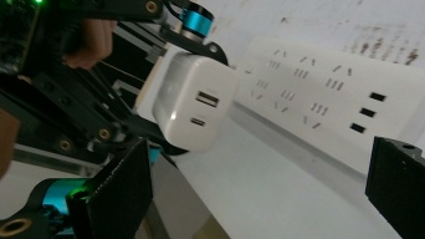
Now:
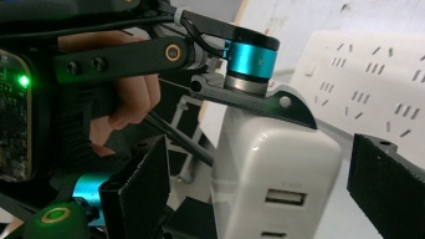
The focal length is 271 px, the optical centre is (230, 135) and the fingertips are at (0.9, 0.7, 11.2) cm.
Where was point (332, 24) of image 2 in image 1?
[272, 32]
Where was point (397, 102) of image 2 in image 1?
[313, 102]
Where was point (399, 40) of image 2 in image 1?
[320, 54]
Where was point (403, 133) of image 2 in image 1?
[314, 125]
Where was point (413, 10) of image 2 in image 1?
[333, 33]
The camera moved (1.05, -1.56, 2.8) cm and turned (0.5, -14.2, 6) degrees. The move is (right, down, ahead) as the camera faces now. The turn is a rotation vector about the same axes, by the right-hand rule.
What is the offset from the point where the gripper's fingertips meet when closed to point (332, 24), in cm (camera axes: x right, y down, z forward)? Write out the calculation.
Same point in image 1: (272, 32)
Lens distortion: small
Corrected for the turn = (272, 32) rotated by (-0.5, 14.2, -6) degrees = (333, 20)
Shift in y = 20 - 24 = -4 px, too small to triangulate
Estimated depth ≈ 31.6 cm
Right of the camera = (x - centre x) × depth / focal length = (332 - 230) × 31.6 / 271 = 11.9 cm
Down from the camera = (y - centre y) × depth / focal length = (24 - 135) × 31.6 / 271 = -12.9 cm
Offset = (right, down, depth) - fingertips = (11.9, -12.9, 31.6) - (0.9, 0.7, 11.2) = (11.0, -13.6, 20.4) cm
Between the fingers? no
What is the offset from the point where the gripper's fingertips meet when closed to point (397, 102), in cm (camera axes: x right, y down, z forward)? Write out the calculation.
Same point in image 1: (313, 102)
Lens distortion: small
Corrected for the turn = (313, 102) rotated by (-0.5, 14.2, -6) degrees = (390, 87)
Shift in y = 87 - 102 = -15 px
Pixels from centre = 87 - 135 = -48 px
Depth = (focal length × move down - pixels from centre × move ahead) / shift = (271 × (-1.56) - (-48) × 2.8) / (-15) = (-422.76 - (-134.4)) / (-15) = -288.36 / (-15) = 19.2 cm
Right of the camera = (x - centre x) × depth / focal length = (397 - 230) × 19.2 / 271 = 11.8 cm
Down from the camera = (y - centre y) × depth / focal length = (102 - 135) × 19.2 / 271 = -2.3 cm
Offset = (right, down, depth) - fingertips = (11.8, -2.3, 19.2) - (0.9, 0.7, 11.2) = (10.9, -3.0, 8.0) cm
Between the fingers? no
